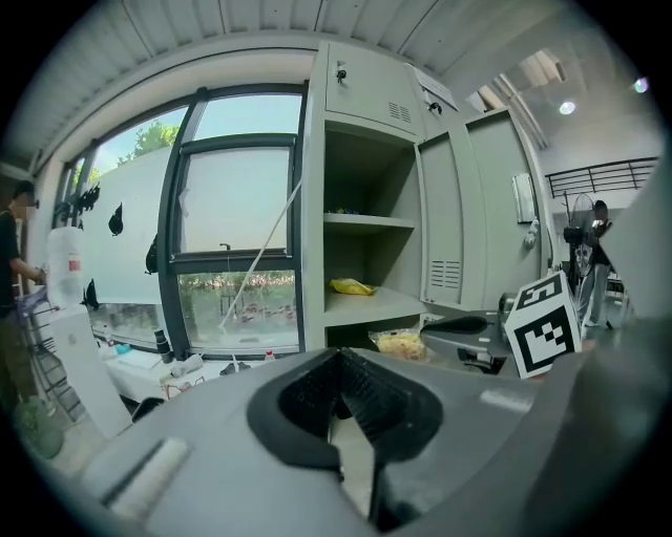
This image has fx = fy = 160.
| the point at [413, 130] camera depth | 13 inches |
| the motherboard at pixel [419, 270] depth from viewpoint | not in this picture |
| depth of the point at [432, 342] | 7 inches |
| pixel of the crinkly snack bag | [397, 343] |
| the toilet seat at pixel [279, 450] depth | no toilet seat visible |
